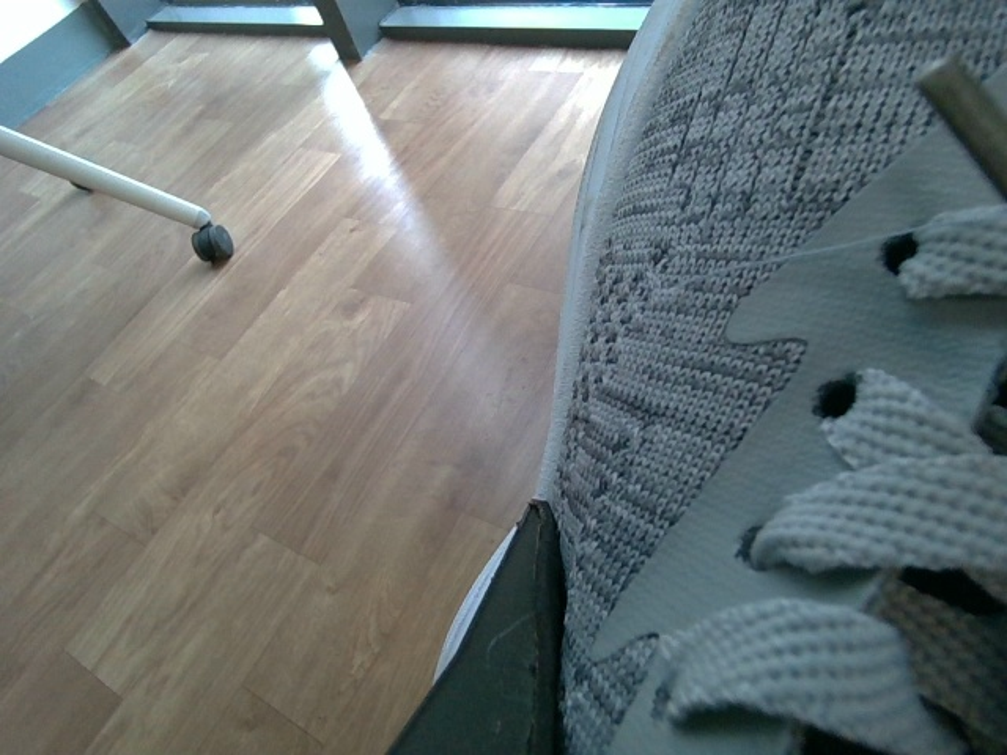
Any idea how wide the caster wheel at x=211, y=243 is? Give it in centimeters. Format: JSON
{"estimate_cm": 5.8}
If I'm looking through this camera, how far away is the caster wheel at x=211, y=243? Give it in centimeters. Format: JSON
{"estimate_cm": 97.6}
